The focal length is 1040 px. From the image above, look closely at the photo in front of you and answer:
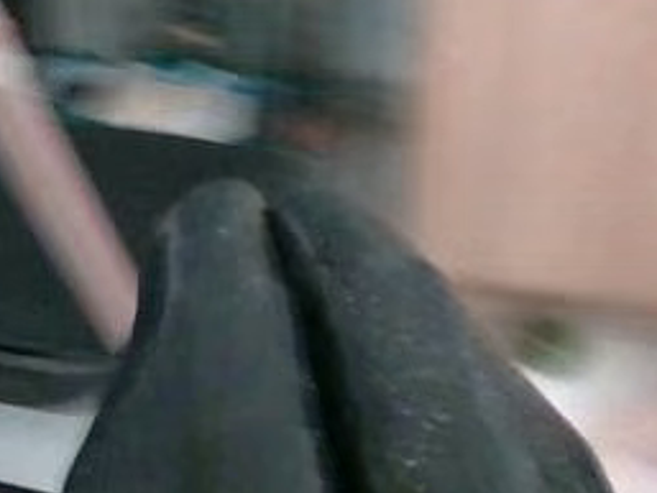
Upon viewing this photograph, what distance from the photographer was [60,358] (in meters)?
0.73

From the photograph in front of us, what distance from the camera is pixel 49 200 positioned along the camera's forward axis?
1.948ft

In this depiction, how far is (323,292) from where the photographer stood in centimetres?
7.4

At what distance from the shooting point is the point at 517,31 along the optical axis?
3.691ft
